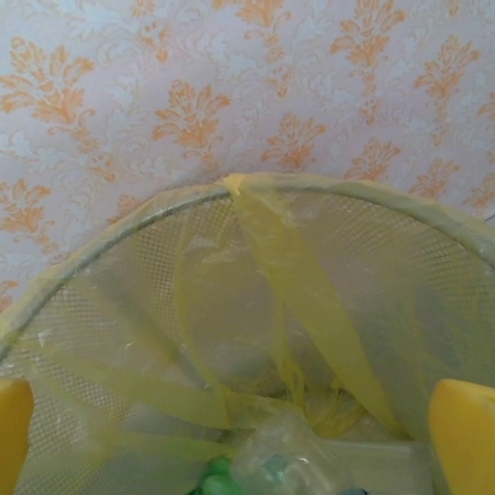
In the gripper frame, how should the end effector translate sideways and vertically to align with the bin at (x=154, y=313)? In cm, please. 5.1 left and 8.6 down
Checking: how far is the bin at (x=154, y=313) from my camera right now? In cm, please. 27.1
